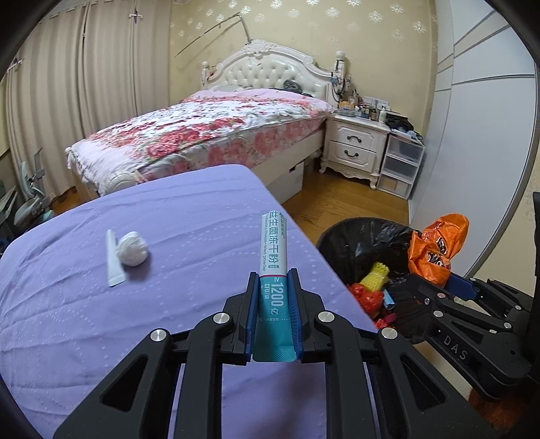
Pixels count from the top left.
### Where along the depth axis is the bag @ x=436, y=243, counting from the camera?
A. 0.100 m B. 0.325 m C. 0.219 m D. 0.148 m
D

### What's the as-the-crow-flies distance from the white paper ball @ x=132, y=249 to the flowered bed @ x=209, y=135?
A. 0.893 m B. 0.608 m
B

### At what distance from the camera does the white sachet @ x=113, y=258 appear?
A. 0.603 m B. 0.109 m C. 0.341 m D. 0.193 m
D

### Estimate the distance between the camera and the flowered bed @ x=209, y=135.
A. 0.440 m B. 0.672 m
B

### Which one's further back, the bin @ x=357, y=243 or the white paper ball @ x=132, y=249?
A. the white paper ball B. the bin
B

